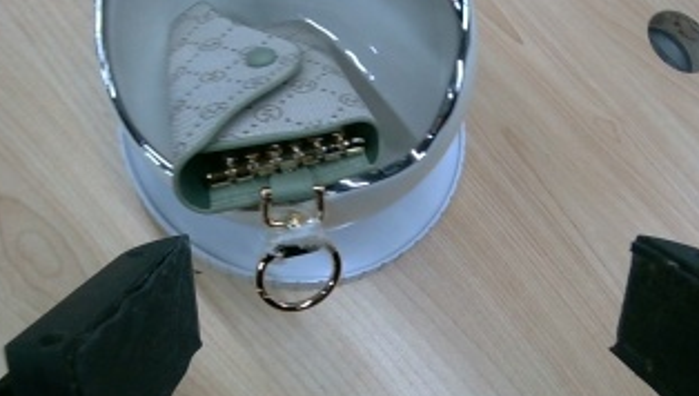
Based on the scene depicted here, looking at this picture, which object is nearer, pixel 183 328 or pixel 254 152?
pixel 183 328

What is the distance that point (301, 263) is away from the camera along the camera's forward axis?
0.215 meters

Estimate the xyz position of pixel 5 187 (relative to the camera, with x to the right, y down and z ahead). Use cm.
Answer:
(-15.3, -0.4, 22.0)

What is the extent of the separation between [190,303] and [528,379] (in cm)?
19.2

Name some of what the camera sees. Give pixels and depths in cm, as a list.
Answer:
- white chrome-rimmed bowl (417,210): 23.4 cm

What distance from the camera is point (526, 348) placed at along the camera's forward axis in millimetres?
231

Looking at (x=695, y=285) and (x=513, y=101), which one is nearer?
(x=695, y=285)

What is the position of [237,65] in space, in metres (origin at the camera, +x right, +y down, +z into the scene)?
(-0.038, -0.044, 0.167)

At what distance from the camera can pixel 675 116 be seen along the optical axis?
29.7cm

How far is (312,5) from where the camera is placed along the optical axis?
0.220m

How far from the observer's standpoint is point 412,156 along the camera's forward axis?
0.507 feet

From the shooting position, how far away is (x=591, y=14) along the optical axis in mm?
314

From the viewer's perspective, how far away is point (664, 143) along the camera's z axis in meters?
0.289

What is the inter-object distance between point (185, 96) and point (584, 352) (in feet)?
0.713

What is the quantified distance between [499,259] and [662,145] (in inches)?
5.35

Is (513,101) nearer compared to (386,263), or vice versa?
(386,263)

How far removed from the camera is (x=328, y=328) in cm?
22.0

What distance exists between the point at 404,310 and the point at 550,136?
0.444ft
